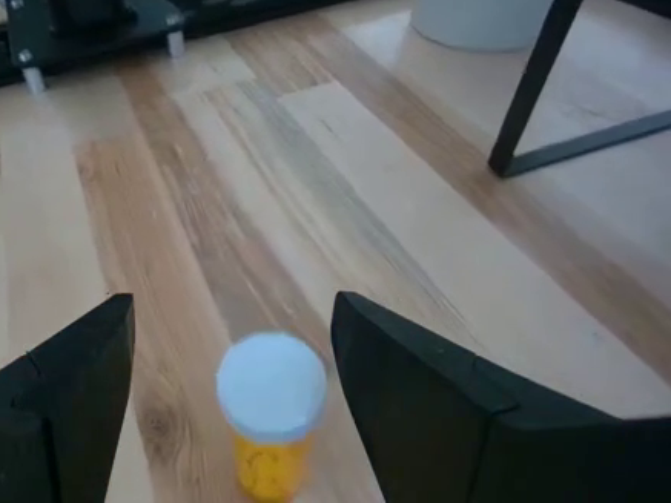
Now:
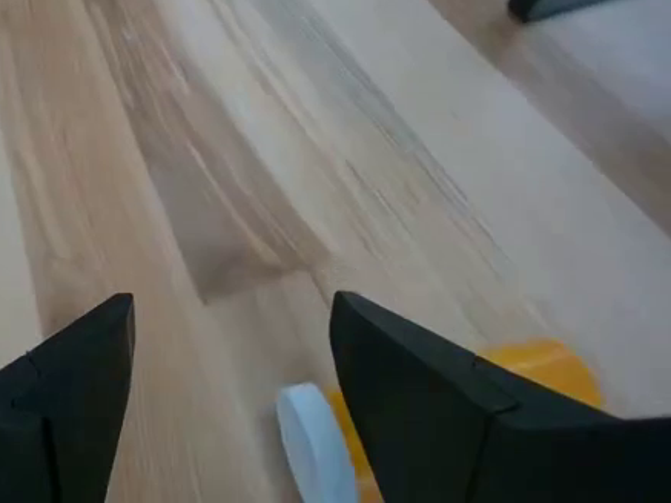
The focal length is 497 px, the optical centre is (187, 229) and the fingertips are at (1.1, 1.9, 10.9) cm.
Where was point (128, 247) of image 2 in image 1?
[199, 356]
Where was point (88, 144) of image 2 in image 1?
[165, 276]
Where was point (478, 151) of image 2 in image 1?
[468, 278]
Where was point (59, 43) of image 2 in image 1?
[140, 197]
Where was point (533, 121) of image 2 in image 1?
[512, 256]
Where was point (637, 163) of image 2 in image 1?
[595, 286]
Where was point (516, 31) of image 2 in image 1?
[496, 184]
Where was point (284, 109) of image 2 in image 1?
[317, 249]
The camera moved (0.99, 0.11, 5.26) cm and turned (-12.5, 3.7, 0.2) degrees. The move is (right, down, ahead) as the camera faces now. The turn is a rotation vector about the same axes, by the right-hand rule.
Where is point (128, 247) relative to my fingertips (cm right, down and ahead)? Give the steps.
Same point in image 1: (199, 356)
Lens distortion: small
With the camera's turn undone = (199, 356) rotated by (12.5, -3.7, -0.2) degrees = (167, 245)
Shift in x = 167 - 128 = 39 px
Pixels from centre = 167 - 187 = -20 px
Depth = (focal length * move right - pixels from centre * move ahead) / shift = (497 * 0.99 - (-20) * 5.26) / 39 = (492.03 - (-105.2)) / 39 = 597.23 / 39 = 15.3 cm
Right of the camera = (x - centre x) * depth / focal length = (128 - 187) * 15.3 / 497 = -1.8 cm
Down from the camera = (y - centre y) * depth / focal length = (247 - 229) * 15.3 / 497 = 0.6 cm
From the fingertips = (right, down, depth) - fingertips = (-1.8, 0.6, 15.3) - (1.1, 1.9, 10.9) = (-2.9, -1.3, 4.4) cm
Would the fingertips close on that exact spot? no
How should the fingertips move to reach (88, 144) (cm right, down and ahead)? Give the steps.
Same point in image 1: (165, 276)
Lens distortion: small
With the camera's turn undone = (165, 276) rotated by (12.5, -3.7, -0.2) degrees = (132, 167)
Shift in x = 132 - 88 = 44 px
Pixels from centre = 132 - 187 = -55 px
Depth = (focal length * move right - pixels from centre * move ahead) / shift = (497 * 0.99 - (-55) * 5.26) / 44 = (492.03 - (-289.3)) / 44 = 781.33 / 44 = 17.8 cm
Right of the camera = (x - centre x) * depth / focal length = (88 - 187) * 17.8 / 497 = -3.5 cm
Down from the camera = (y - centre y) * depth / focal length = (144 - 229) * 17.8 / 497 = -3.0 cm
From the fingertips = (right, down, depth) - fingertips = (-3.5, -3.0, 17.8) - (1.1, 1.9, 10.9) = (-4.6, -4.9, 6.9) cm
Would the fingertips close on that exact spot? no
